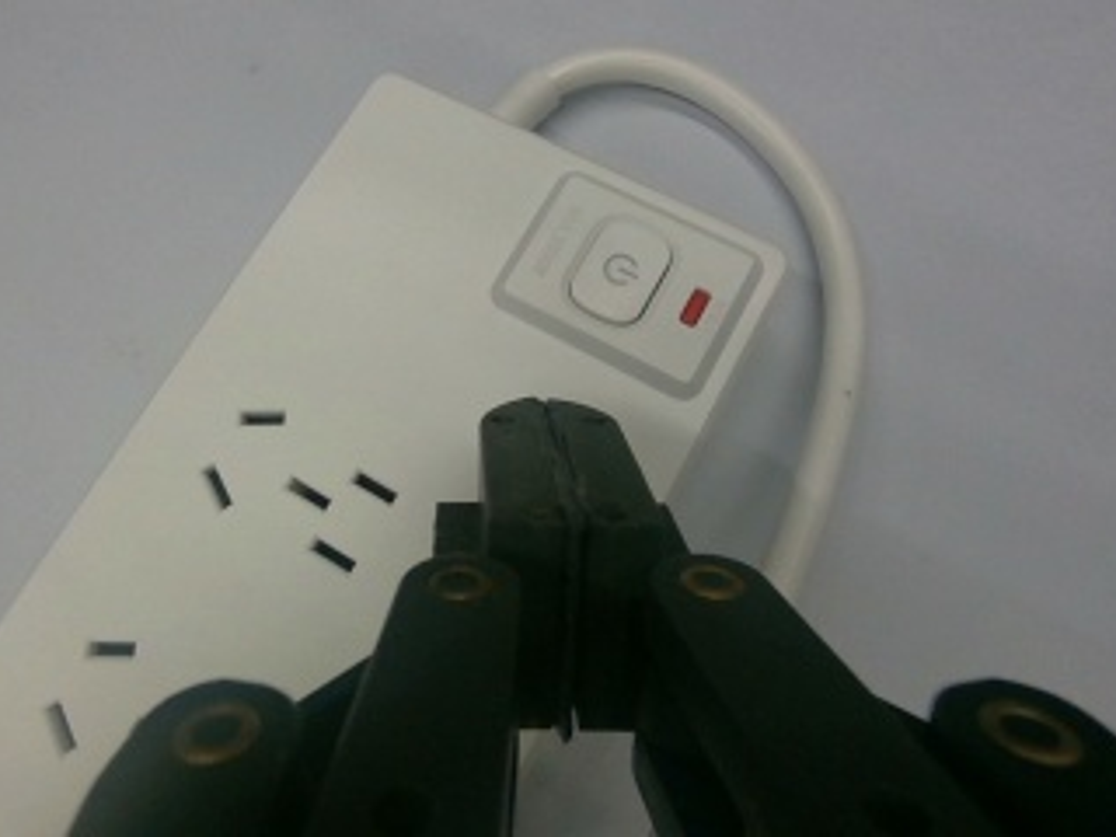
Prompt: How wide is the main power button, for grasping purposes? Report lengths in centimeters.
Response: Around 1.4cm, I'd say.

Prompt: Quick one: depth of the main power button? Report lengths in centimeters.
Response: Roughly 12.9cm.

